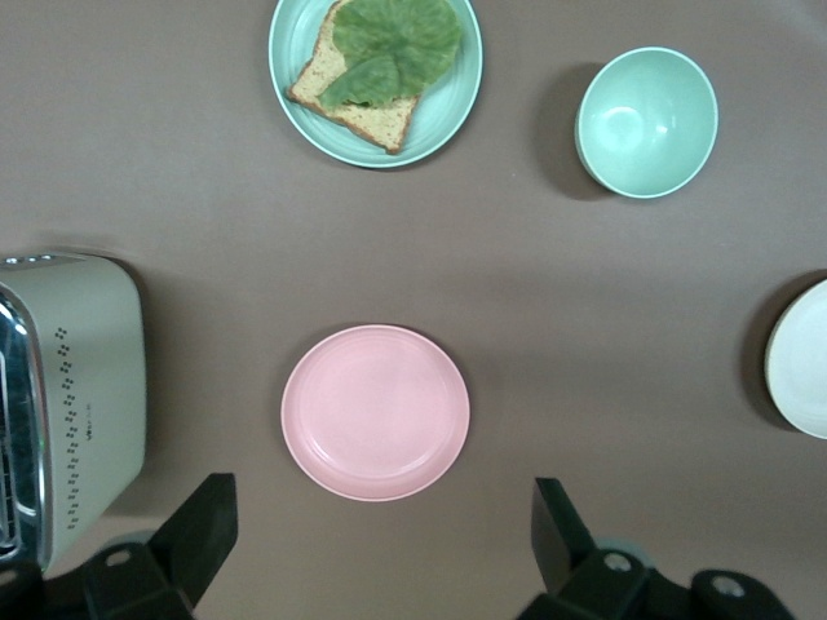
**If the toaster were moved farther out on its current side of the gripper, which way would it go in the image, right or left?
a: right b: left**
b

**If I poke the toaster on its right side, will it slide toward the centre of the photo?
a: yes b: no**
b

